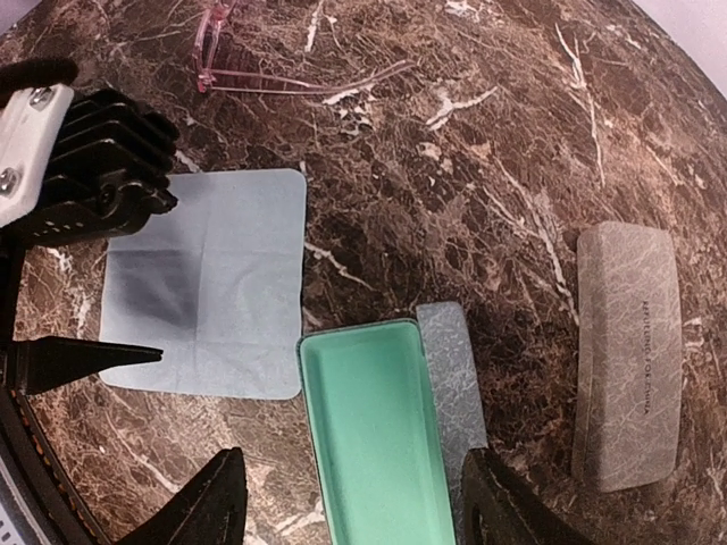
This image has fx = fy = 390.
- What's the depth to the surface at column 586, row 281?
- 0.210 metres
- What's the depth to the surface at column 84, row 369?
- 0.127 metres
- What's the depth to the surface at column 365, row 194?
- 0.234 metres
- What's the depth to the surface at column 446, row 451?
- 0.123 metres
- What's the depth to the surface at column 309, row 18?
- 0.269 metres
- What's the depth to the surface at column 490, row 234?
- 0.229 metres
